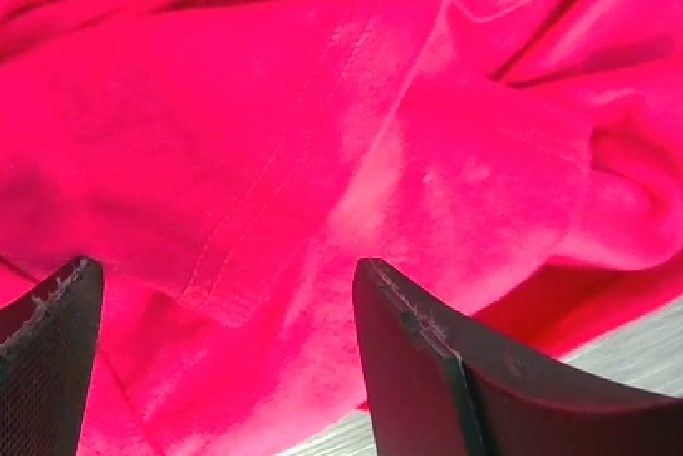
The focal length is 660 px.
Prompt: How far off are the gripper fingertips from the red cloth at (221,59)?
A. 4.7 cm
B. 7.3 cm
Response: A. 4.7 cm

